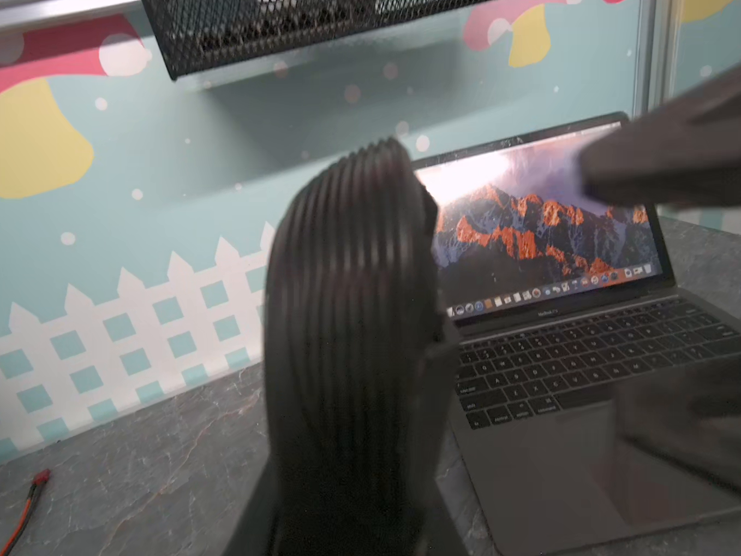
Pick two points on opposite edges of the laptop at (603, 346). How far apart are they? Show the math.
Physical size: about 38.5 cm
Edge pixels: (556, 127), (644, 533)
Size in pixels = sqrt((644 - 556)^2 + (533 - 127)^2) = 415 px
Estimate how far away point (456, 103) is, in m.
0.518
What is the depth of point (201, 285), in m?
0.481
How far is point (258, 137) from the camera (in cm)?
45.6
